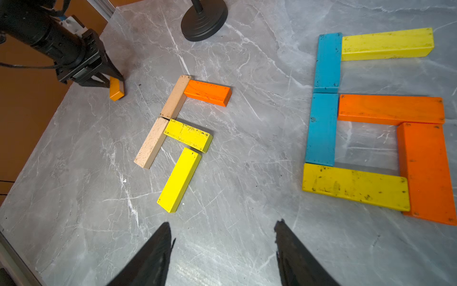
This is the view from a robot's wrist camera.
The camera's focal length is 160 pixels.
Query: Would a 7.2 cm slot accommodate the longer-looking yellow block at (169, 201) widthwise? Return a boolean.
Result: true
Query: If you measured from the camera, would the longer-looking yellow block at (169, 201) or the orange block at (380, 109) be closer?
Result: the orange block
